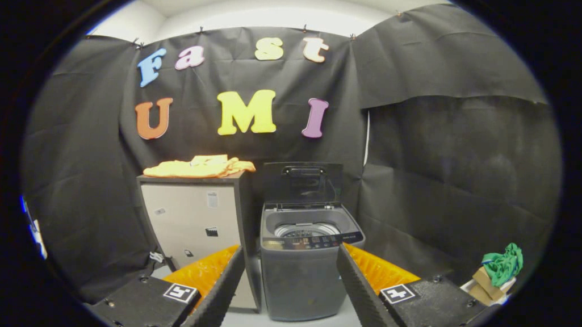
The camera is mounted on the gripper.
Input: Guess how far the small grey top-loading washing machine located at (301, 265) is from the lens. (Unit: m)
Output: Around 0.544 m.
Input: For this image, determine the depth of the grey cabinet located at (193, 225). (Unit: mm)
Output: Around 560 mm.
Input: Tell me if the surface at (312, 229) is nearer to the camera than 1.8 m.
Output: Yes.
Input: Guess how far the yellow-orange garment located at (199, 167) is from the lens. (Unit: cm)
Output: Around 59.5 cm.
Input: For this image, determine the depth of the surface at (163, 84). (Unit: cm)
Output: Around 90.9 cm.
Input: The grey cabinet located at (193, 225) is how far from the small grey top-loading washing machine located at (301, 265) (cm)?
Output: Around 42.2 cm.
